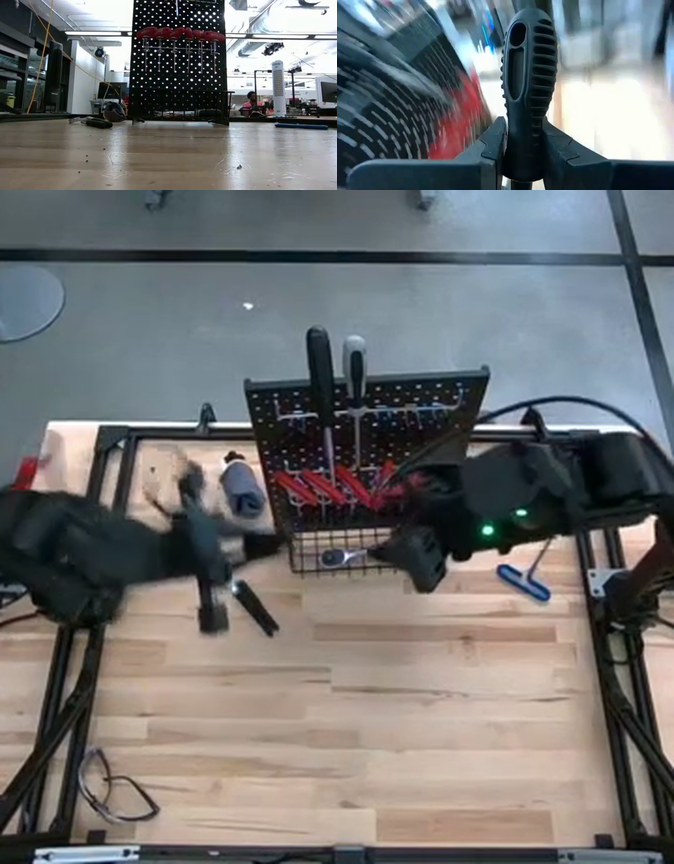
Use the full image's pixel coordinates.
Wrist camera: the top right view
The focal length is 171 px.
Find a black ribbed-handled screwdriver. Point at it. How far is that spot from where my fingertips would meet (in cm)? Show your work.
Where the fingertips would meet: at (522, 126), depth ≈ 11.0 cm
Black ribbed-handled screwdriver: at (527, 79), depth ≈ 7.9 cm
Forward = object depth - fingertip depth = 7.9 - 11.0 = -3.1 cm
Right of the fingertips ≈ -0.1 cm
Down from the fingertips ≈ -2.7 cm
Total distance = sqrt(forward^2 + right^2 + down^2) = sqrt((-3.1)^2 + (-0.1)^2 + (-2.7)^2) = 4.1 cm
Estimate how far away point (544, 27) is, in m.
0.08
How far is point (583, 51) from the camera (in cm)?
64.3
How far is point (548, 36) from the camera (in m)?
0.08
